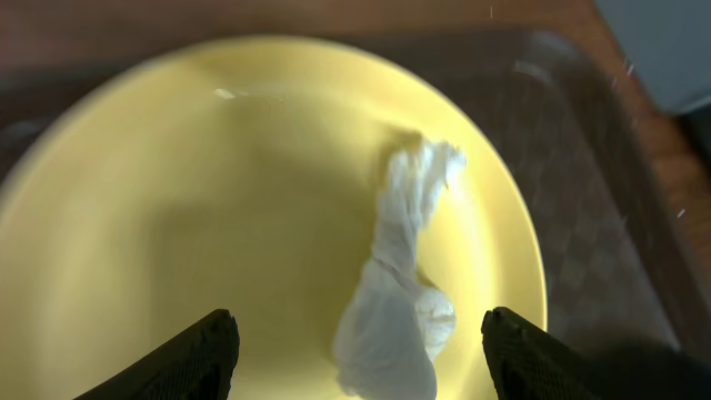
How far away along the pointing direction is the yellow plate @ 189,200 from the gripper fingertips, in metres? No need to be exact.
0.05
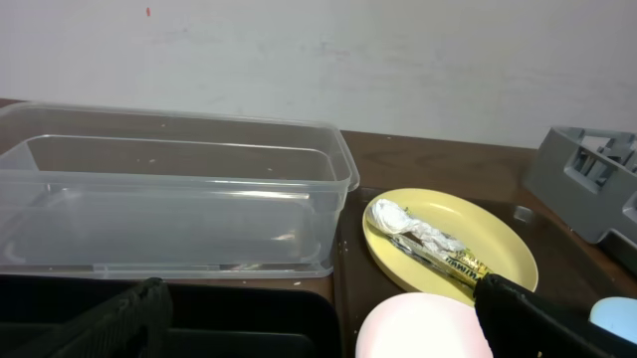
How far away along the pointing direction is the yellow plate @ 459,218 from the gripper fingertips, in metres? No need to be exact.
0.27
